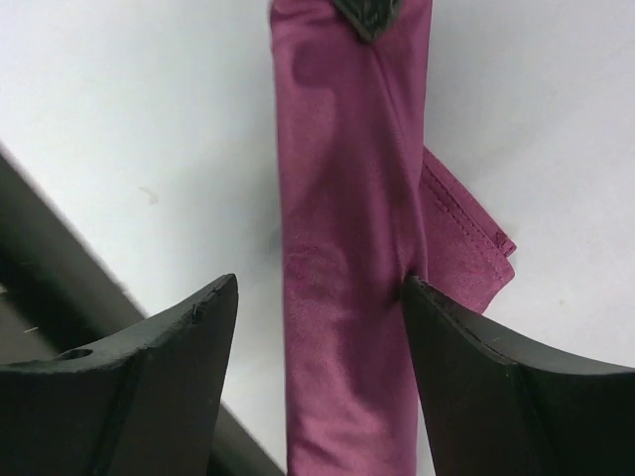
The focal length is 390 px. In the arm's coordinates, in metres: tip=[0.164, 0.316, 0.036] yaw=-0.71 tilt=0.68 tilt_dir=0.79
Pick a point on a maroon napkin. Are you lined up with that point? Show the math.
Maroon napkin: at (347, 248)
Where the gripper would land if lowered vertically: (315, 276)
Error right in the picture ≈ 0.011 m
Error up in the picture ≈ 0.011 m
Picture right, in the arm's axes = (cos(yaw), sin(yaw)) = (cos(-0.71), sin(-0.71)) = (0.758, -0.652)
Picture up, in the arm's axes = (-sin(yaw), cos(yaw)) = (0.652, 0.758)
Move = error right × picture right + error up × picture up = 0.011 × (0.758, -0.652) + 0.011 × (0.652, 0.758) = (0.016, 0.001) m
Goal = tip + move = (0.164, 0.316) + (0.016, 0.001) = (0.180, 0.317) m
Distance to move = √(0.016² + 0.001²) = 0.016 m
Lined up (within 0.02 m)? 0.016 < 0.02, so yes
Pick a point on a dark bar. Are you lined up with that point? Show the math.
Dark bar: at (60, 297)
Where the gripper would land if lowered vertically: (315, 276)
Error right in the picture ≈ -0.115 m
Error up in the picture ≈ -0.016 m
Picture right, in the arm's axes = (cos(yaw), sin(yaw)) = (cos(-0.71), sin(-0.71)) = (0.758, -0.652)
Picture up, in the arm's axes = (-sin(yaw), cos(yaw)) = (0.652, 0.758)
Move = error right × picture right + error up × picture up = -0.115 × (0.758, -0.652) + (-0.016) × (0.652, 0.758) = (-0.098, 0.063) m
Goal = tip + move = (0.164, 0.316) + (-0.098, 0.063) = (0.066, 0.379) m
Distance to move = √((-0.098)² + 0.063²) = 0.117 m
Lined up (within 0.02 m)? 0.117 ≥ 0.02, so no
